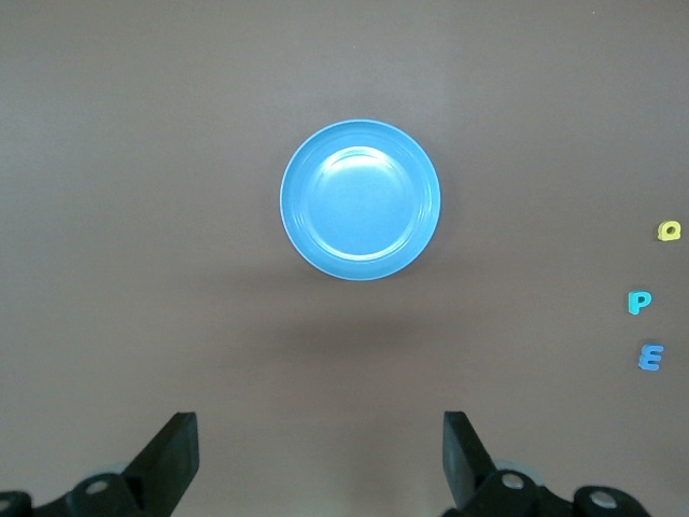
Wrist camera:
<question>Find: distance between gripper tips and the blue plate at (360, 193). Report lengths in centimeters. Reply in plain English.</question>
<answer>The distance separating the blue plate at (360, 193) from the fingertips is 39.2 cm.</answer>
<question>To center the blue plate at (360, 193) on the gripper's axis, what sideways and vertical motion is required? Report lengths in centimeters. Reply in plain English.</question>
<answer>To center the blue plate at (360, 193) on the tool axis, the gripper moves 2.5 cm to the right and 11.8 cm up.</answer>
